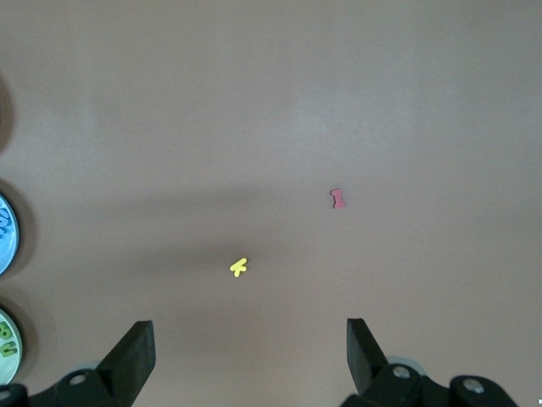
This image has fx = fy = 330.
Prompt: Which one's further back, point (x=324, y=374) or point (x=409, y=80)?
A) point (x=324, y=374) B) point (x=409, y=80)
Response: A

